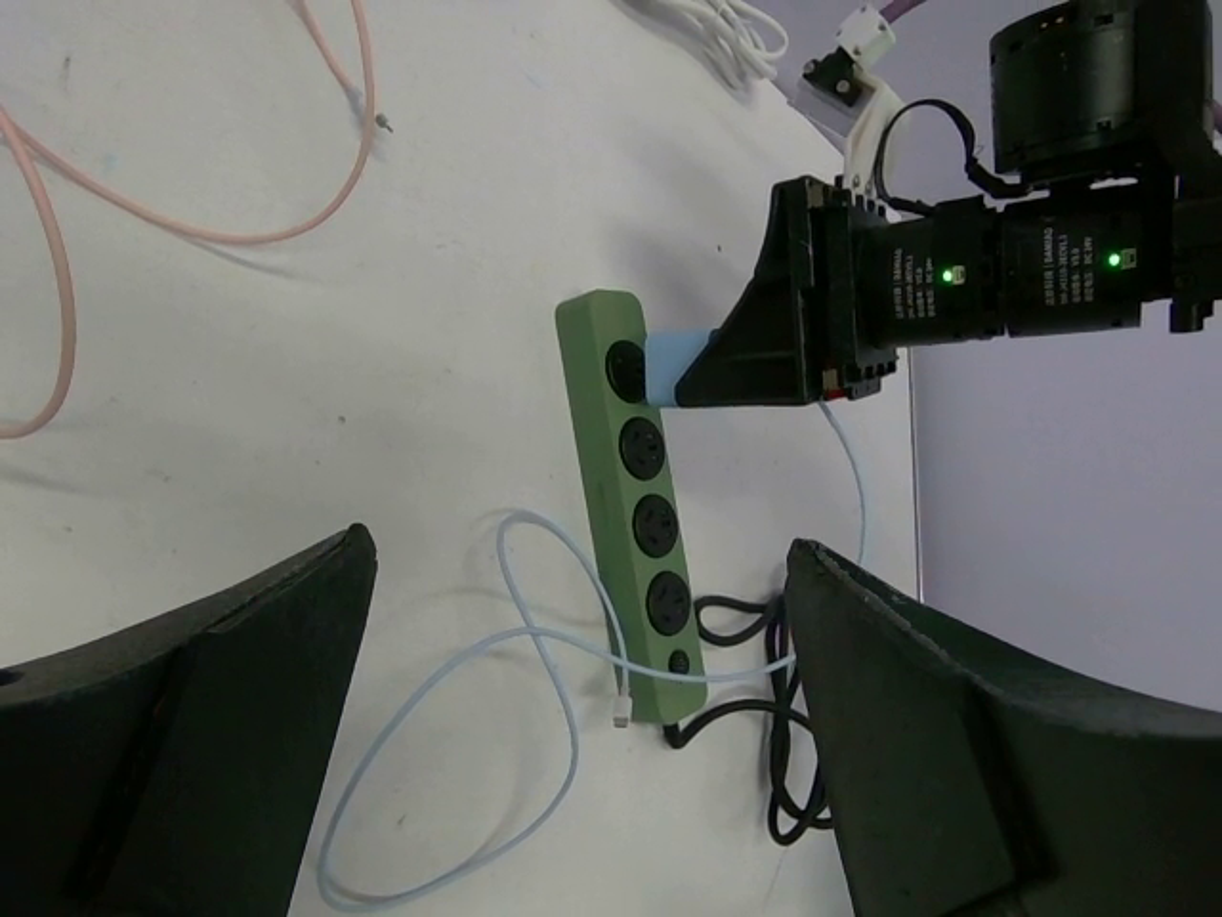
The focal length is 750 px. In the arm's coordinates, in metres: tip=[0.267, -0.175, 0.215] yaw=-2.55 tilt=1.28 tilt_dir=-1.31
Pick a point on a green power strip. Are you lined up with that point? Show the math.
Green power strip: pixel (621, 444)
Spot straight below the gripper: (209, 596)
Error right in the image ≈ 0.191 m
Error up in the image ≈ 0.094 m
Image right, in the arm's axes = (cos(yaw), sin(yaw)) = (cos(-2.55), sin(-2.55)) = (-0.830, -0.558)
Image up, in the arm's axes = (-sin(yaw), cos(yaw)) = (0.558, -0.830)
Move = error right × image right + error up × image up = 0.191 × (-0.830, -0.558) + 0.094 × (0.558, -0.830) = (-0.106, -0.185) m
Target = tip + move = (0.267, -0.175) + (-0.106, -0.185) = (0.161, -0.360) m
Distance to move = √((-0.106)² + (-0.185)²) = 0.213 m
Lined up (within 0.02 m)? 0.213 ≥ 0.02, so no
